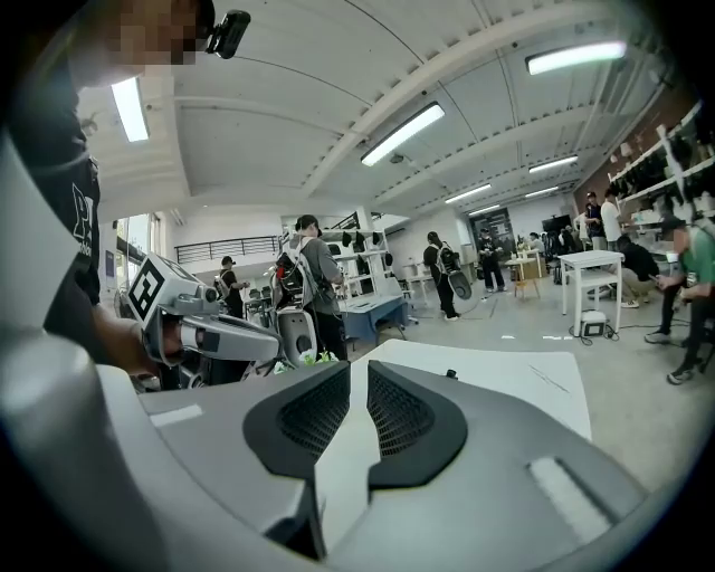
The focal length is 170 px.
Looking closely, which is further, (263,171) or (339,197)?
(339,197)

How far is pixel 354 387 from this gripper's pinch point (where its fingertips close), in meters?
0.458

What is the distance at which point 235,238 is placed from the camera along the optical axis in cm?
675.2

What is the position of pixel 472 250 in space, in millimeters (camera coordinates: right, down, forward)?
(3784, -961, 4925)

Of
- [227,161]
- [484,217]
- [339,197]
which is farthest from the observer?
[484,217]

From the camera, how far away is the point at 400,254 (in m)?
5.258

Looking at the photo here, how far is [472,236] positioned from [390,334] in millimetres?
4791

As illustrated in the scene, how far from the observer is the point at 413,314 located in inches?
132.57

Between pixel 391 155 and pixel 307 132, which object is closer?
pixel 307 132

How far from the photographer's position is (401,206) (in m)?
4.814

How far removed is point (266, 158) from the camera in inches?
73.12

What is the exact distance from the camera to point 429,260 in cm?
281.3

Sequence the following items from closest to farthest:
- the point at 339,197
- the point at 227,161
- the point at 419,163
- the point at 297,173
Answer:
the point at 227,161 → the point at 297,173 → the point at 419,163 → the point at 339,197

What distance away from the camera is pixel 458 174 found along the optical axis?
3.296m

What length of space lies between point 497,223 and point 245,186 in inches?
261.43

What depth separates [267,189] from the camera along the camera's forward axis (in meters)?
2.517

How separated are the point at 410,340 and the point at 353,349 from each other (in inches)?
33.08

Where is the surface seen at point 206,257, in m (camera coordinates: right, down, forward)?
(-6.823, -0.996, 5.996)

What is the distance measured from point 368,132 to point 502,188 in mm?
5018

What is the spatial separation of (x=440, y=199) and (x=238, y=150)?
5.099m

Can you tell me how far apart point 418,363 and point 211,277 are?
370.80 inches

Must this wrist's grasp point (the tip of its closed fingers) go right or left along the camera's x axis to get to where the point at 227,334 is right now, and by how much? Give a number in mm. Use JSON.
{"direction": "left", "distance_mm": 116}

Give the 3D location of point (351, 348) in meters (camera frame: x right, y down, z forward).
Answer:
(-0.102, 1.031, 2.425)

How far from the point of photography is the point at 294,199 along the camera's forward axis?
2829 mm

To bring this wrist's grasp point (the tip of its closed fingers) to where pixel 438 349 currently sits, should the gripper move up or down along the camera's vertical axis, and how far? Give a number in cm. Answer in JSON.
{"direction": "down", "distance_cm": 21.2}

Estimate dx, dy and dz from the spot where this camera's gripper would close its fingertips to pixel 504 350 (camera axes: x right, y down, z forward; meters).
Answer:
(1.568, 0.701, 1.273)

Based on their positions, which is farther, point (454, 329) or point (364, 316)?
point (454, 329)
